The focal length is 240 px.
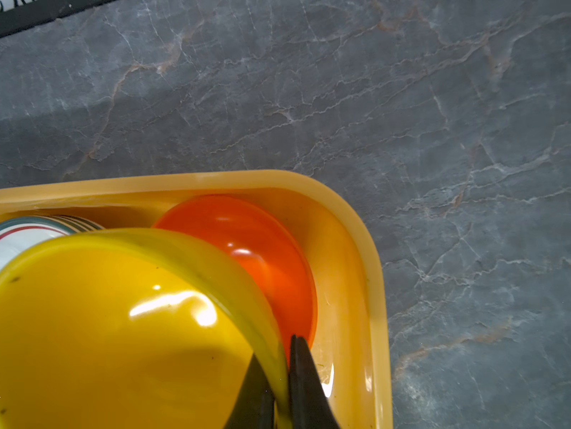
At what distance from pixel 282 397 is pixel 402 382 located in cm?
15.3

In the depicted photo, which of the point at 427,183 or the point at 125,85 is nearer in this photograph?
the point at 427,183

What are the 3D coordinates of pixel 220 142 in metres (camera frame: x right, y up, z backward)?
(-0.052, 0.054, -0.191)

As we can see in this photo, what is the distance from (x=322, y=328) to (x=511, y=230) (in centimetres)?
14.0

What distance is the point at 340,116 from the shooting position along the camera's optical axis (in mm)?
174

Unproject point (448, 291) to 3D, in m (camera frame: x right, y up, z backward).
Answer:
(0.112, -0.049, -0.169)

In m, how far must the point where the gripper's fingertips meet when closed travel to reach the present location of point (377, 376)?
0.050

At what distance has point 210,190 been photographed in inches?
4.64

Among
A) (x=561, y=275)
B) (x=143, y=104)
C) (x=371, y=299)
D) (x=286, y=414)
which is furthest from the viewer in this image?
(x=143, y=104)

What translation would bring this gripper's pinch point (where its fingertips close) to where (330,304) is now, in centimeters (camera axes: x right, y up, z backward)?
(3.6, -1.2, -8.2)

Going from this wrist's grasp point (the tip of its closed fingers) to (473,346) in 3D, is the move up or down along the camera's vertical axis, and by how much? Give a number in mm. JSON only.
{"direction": "down", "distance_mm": 34}

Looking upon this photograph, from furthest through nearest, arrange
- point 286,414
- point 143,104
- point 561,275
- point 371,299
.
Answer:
point 143,104
point 561,275
point 371,299
point 286,414

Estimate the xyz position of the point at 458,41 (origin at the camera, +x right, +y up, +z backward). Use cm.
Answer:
(11.3, 10.6, -15.9)

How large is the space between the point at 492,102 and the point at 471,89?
0.015 m

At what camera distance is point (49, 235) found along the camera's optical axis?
17.4 centimetres

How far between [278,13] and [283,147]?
93mm

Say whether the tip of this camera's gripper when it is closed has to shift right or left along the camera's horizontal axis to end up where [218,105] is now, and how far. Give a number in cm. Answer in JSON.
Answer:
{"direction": "left", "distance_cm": 5.0}

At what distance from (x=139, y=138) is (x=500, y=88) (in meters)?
0.268

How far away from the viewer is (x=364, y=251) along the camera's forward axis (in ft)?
0.346

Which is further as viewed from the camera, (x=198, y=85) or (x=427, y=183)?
(x=198, y=85)

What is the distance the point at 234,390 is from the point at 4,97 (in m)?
0.332

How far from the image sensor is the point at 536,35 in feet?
0.498

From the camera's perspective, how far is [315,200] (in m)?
0.107

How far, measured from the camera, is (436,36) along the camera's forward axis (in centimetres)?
16.1

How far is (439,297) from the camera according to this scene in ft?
0.557

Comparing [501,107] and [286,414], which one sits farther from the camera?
[501,107]

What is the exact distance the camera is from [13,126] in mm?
226
